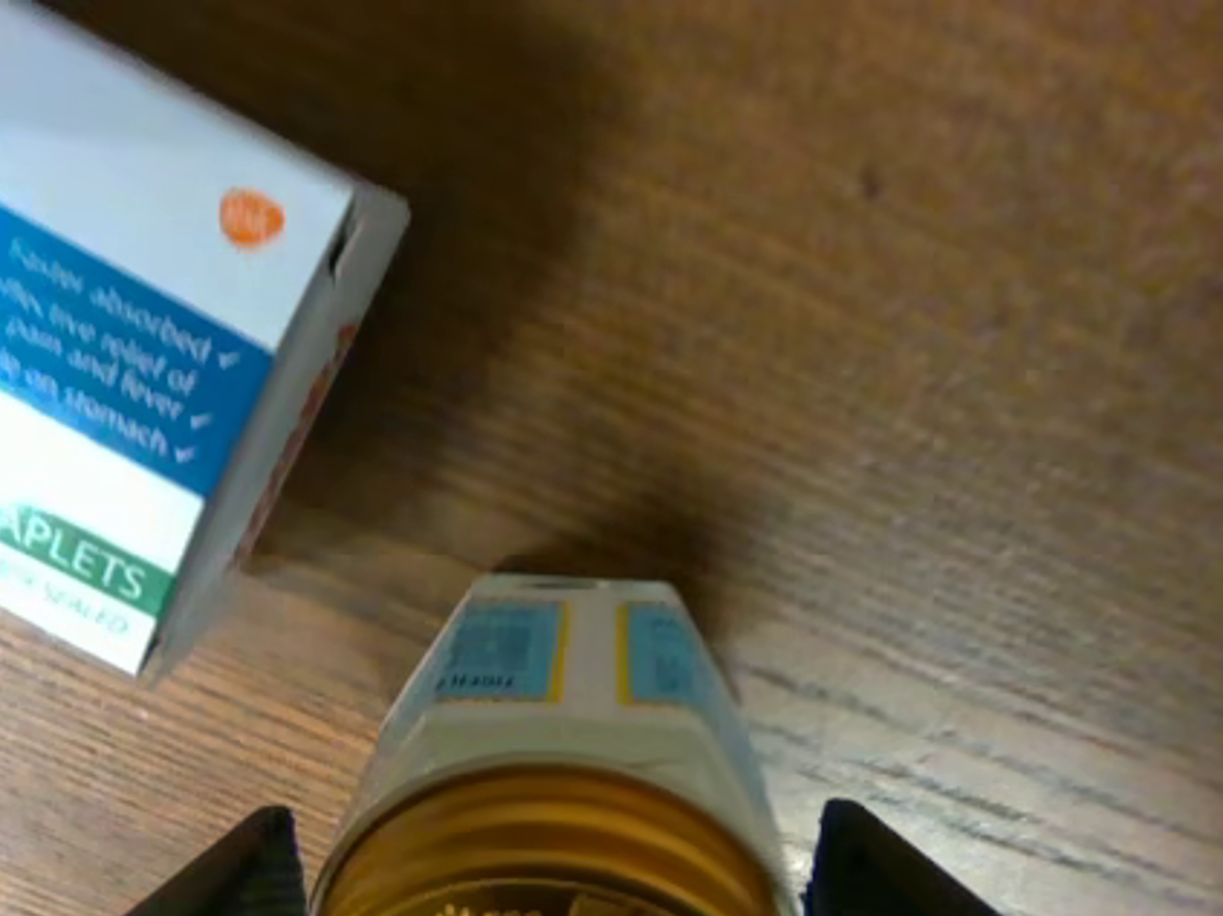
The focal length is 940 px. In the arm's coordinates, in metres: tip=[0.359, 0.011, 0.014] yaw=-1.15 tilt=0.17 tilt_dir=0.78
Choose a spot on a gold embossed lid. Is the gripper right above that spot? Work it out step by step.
Gold embossed lid: at (547, 908)
Where the gripper would land: (570, 734)
Error right in the picture: about 0.001 m
Error up in the picture: about 0.013 m, after correcting for the viewing angle (in raw pixels, the point is below the landing spot)
Picture right, in the arm's axes = (cos(yaw), sin(yaw)) = (cos(-1.15), sin(-1.15)) = (0.408, -0.913)
Picture up, in the arm's axes = (-sin(yaw), cos(yaw)) = (0.913, 0.408)
Move = error right * picture right + error up * picture up = 0.001 * (0.408, -0.913) + 0.013 * (0.913, 0.408) = (0.012, 0.004) m
New position = tip + move = (0.359, 0.011) + (0.012, 0.004) = (0.371, 0.015) m
Length of the move = sqrt(0.012^2 + 0.004^2) = 0.013 m
Lined up (within 0.02 m)? 0.013 < 0.02, so yes
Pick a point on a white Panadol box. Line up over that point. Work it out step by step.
White Panadol box: at (7, 278)
Where the gripper would land: (570, 734)
Error right in the picture: about -0.044 m
Error up in the picture: about 0.057 m
Picture right, in the arm's axes = (cos(yaw), sin(yaw)) = (cos(-1.15), sin(-1.15)) = (0.408, -0.913)
Picture up, in the arm's axes = (-sin(yaw), cos(yaw)) = (0.913, 0.408)
Move = error right * picture right + error up * picture up = -0.044 * (0.408, -0.913) + 0.057 * (0.913, 0.408) = (0.034, 0.063) m
New position = tip + move = (0.359, 0.011) + (0.034, 0.063) = (0.393, 0.074) m
Length of the move = sqrt(0.034^2 + 0.063^2) = 0.072 m
Lined up already (within 0.02 m)? 0.072 >= 0.02, so no
